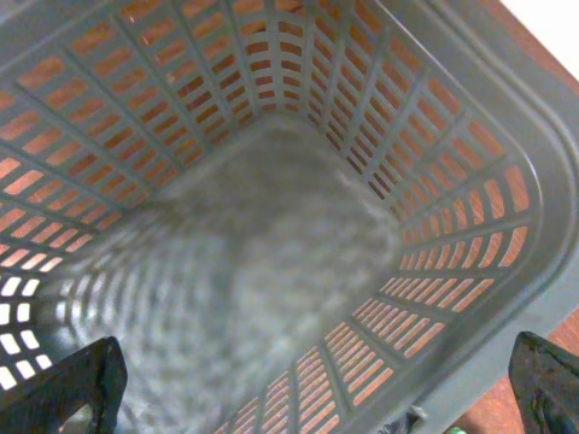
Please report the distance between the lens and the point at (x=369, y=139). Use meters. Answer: 0.346
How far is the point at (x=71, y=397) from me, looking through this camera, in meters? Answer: 0.081
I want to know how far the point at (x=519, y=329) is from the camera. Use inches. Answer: 6.2
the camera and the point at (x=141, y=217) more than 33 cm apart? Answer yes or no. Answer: Yes.
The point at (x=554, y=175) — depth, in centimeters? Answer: 18.2
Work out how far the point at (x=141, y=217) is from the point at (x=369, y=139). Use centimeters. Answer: 25.7
